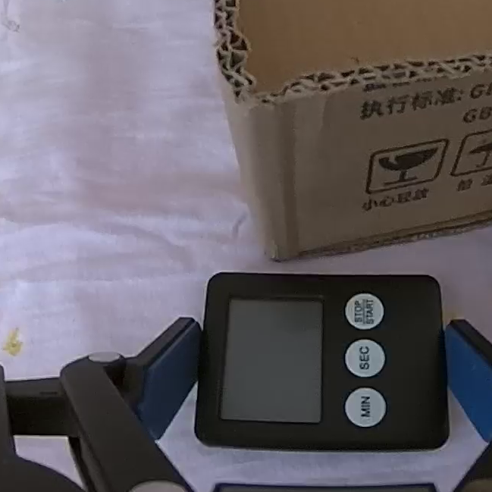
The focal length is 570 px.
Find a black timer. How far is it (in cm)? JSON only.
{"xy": [307, 362], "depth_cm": 14.1}
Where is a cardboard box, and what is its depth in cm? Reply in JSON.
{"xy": [434, 82], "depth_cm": 11.2}
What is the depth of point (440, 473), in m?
0.14
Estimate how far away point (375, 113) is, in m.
0.12
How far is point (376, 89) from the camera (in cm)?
10.9
